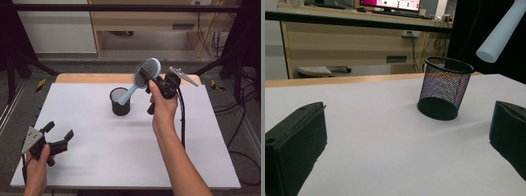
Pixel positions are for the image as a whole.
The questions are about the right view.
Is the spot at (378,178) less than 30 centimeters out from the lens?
yes

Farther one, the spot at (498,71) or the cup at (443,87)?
spot at (498,71)

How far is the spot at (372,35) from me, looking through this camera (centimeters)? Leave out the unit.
143.8

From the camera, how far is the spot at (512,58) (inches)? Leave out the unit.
41.6

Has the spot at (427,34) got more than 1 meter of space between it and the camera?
yes

